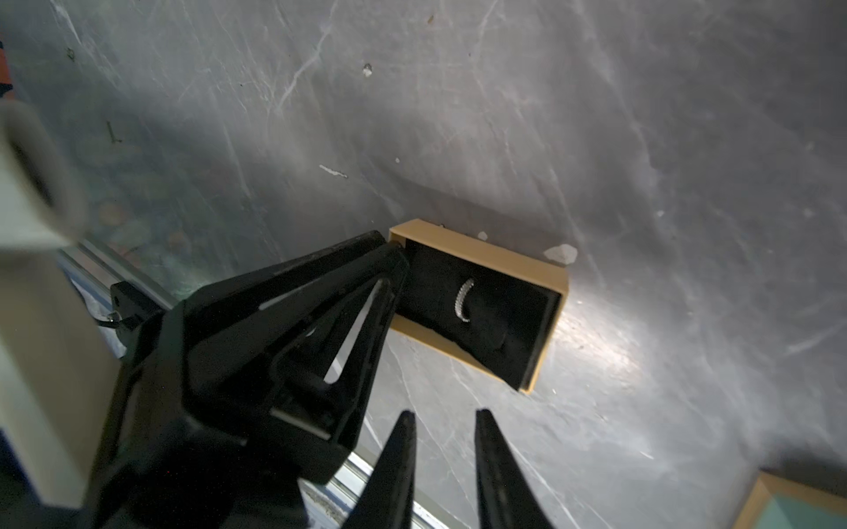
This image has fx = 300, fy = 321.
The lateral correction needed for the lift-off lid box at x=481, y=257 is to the right.
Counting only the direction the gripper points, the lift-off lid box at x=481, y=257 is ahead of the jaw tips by 0.05 m.
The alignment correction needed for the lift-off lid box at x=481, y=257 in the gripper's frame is 0.02 m right and 0.03 m up.
